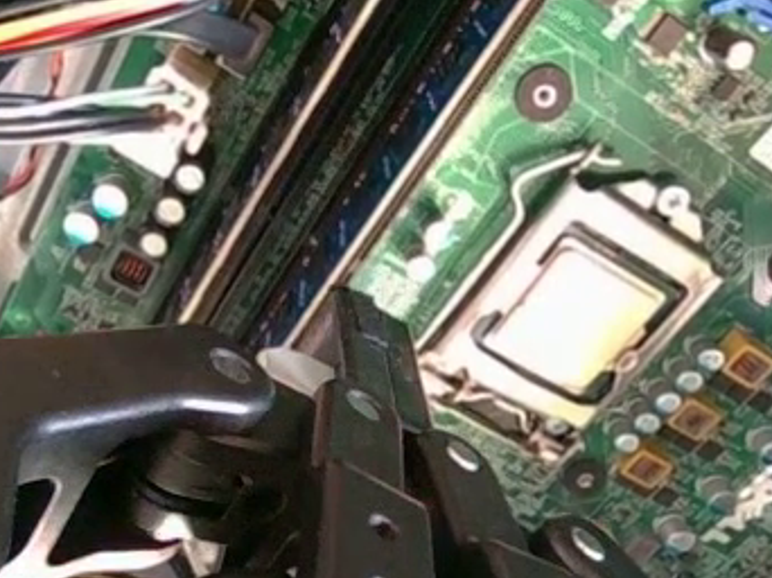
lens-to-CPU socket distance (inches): 8
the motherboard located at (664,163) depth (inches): 8
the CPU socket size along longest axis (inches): 3
